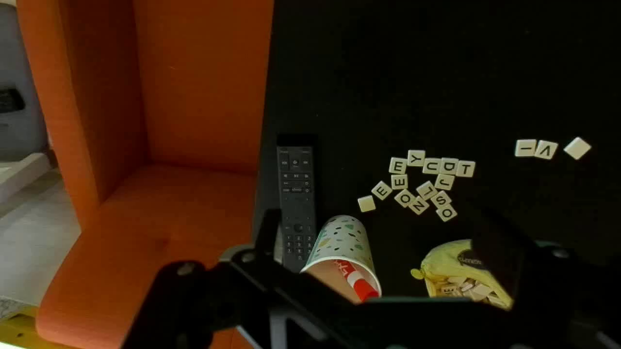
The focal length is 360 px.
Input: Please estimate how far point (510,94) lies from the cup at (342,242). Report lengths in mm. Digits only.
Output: 234
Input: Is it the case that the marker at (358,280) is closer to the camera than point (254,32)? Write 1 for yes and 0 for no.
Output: 1
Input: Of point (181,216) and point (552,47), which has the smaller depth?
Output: point (552,47)
